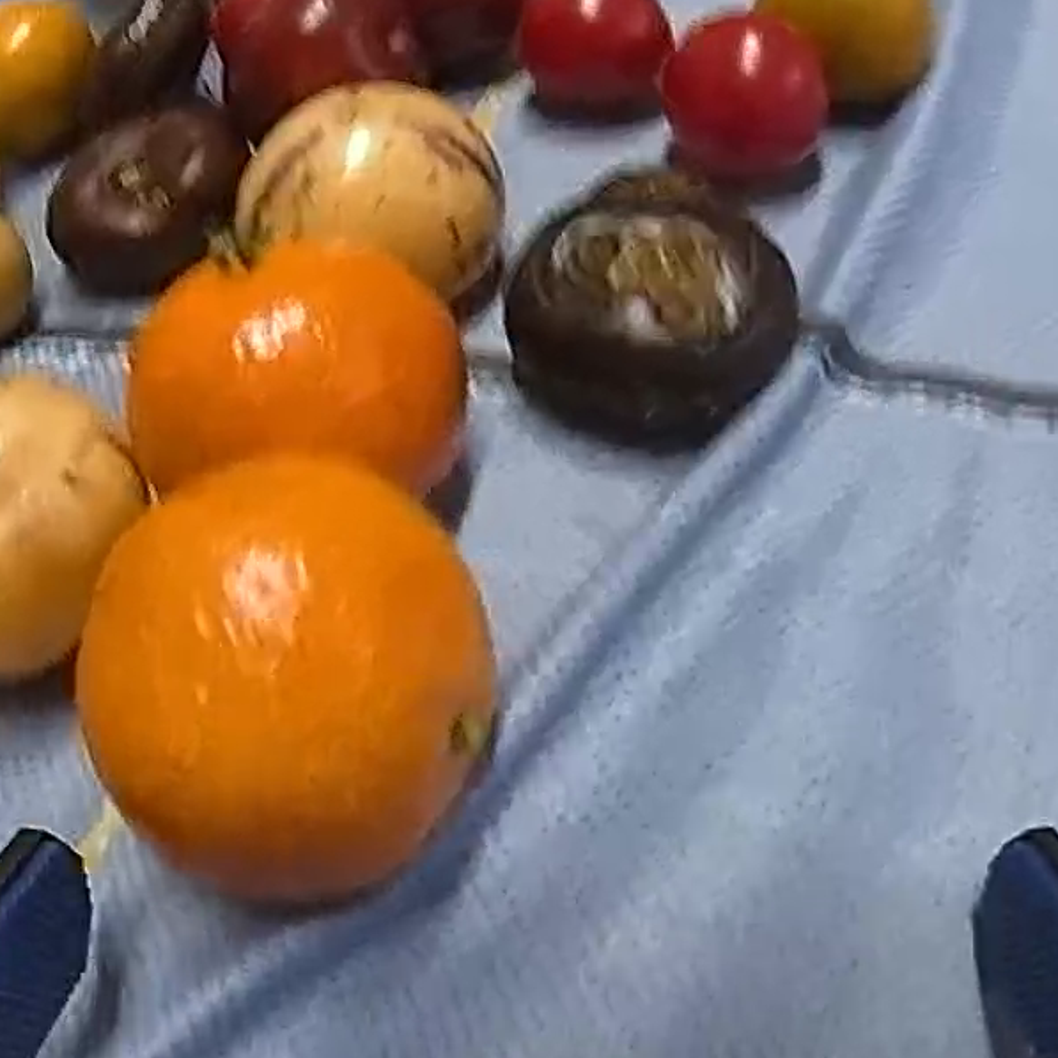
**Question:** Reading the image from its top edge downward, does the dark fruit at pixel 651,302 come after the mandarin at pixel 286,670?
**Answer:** no

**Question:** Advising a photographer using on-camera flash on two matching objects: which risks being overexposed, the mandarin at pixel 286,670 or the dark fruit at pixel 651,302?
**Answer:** the mandarin

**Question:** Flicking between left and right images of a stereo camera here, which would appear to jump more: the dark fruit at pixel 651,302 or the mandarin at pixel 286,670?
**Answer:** the mandarin

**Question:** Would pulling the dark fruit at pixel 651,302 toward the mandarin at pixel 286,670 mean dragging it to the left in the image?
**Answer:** yes

